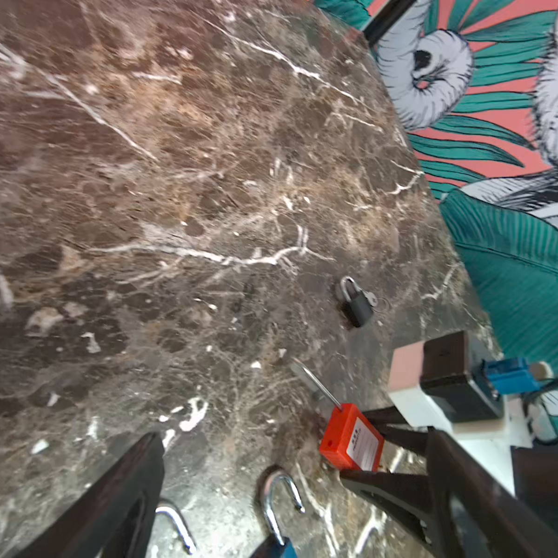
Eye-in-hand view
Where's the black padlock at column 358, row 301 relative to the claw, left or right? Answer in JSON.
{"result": "right"}

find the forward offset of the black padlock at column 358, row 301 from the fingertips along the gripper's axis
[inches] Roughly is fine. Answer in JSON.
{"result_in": 9}

